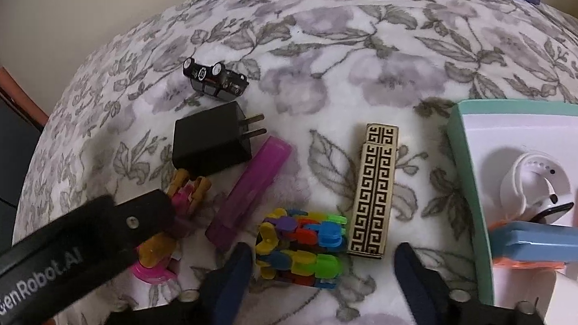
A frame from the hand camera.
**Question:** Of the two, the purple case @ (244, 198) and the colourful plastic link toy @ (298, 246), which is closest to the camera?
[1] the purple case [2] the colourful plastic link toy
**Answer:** 2

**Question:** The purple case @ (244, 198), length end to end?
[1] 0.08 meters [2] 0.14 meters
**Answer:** 1

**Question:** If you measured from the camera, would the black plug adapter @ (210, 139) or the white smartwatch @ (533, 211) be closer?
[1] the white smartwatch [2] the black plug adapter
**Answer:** 1

